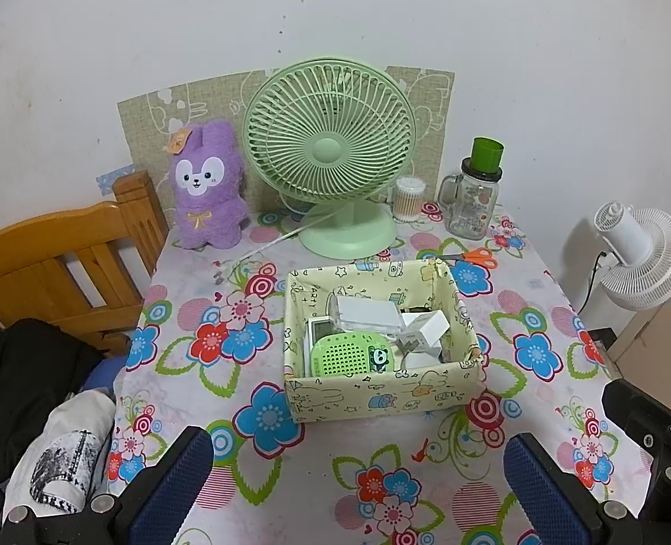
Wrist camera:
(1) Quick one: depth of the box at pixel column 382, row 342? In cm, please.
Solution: 37.8
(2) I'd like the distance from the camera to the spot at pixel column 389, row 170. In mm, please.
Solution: 448
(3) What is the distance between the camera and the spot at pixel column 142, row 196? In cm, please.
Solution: 56.4
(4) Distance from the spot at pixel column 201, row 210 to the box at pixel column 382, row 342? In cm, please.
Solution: 37.6
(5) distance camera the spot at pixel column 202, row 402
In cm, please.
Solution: 38.7
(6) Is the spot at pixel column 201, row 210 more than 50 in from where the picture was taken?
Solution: no
